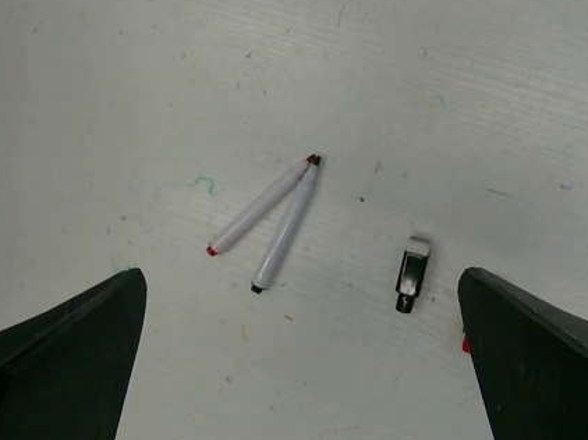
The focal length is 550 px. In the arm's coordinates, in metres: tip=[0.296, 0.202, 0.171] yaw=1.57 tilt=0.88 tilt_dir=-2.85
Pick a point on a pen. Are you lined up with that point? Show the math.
Pen: at (282, 241)
Spot straight below the gripper: (400, 208)
Offset right in the image: about -0.066 m
Offset up in the image: about -0.021 m
Image right, in the arm's axes = (cos(yaw), sin(yaw)) = (cos(1.57), sin(1.57)) = (0.001, 1.000)
Image up, in the arm's axes = (-sin(yaw), cos(yaw)) = (-1.000, 0.001)
Move = offset right * image right + offset up * image up = -0.066 * (0.001, 1.000) + (-0.021) * (-1.000, 0.001) = (0.021, -0.066) m
Target = tip + move = (0.296, 0.202) + (0.021, -0.066) = (0.317, 0.136) m
Distance to move = sqrt(0.021^2 + (-0.066)^2) = 0.069 m
Lined up (within 0.02 m)? 0.069 >= 0.02, so no
